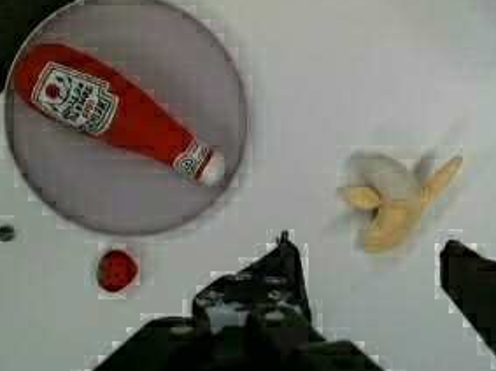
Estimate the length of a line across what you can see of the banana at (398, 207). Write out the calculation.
True size: about 8.9 cm
Edges: (397, 245), (401, 163)
Apparent size = sqrt((401 - 397)^2 + (245 - 163)^2) = 82 px
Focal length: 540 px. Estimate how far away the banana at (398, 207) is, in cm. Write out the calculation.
Distance = focal length * true size / apparent size = 540 * 8.9 / 82 = 58.6 cm
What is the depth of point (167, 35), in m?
0.579
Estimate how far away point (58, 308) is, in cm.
56.6
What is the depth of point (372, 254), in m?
0.587
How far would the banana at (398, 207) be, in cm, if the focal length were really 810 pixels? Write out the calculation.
Distance = focal length * true size / apparent size = 810 * 8.9 / 82 = 87.9 cm
